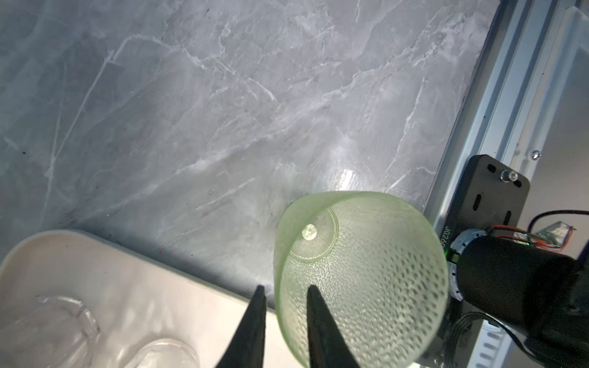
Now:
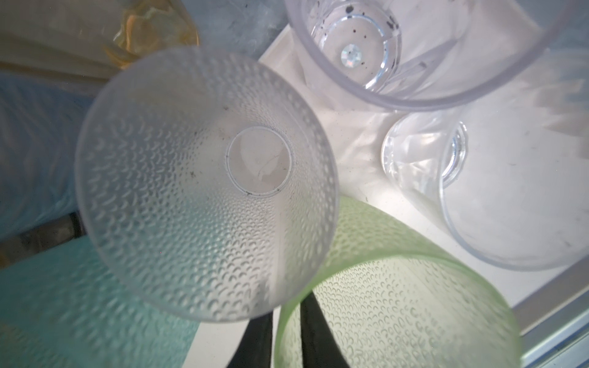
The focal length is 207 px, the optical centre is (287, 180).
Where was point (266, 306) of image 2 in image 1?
moved
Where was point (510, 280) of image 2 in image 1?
out of view
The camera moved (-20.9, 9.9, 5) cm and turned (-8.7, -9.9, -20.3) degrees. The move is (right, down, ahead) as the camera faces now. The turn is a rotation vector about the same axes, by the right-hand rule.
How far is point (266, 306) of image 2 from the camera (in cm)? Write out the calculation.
In image 1: it moved, so can't triangulate
Depth by eye ≈ 6.7 cm
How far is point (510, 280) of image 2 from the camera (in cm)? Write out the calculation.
In image 1: out of view, so can't triangulate
Depth by eye ≈ 16.1 cm
